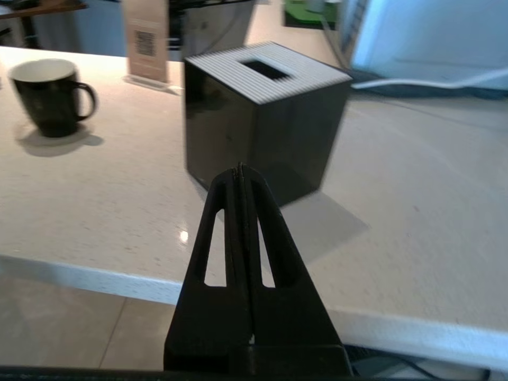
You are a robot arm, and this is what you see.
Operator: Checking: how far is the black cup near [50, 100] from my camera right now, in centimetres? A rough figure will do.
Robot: Approximately 47 centimetres
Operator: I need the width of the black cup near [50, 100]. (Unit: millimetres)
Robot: Approximately 87 millimetres
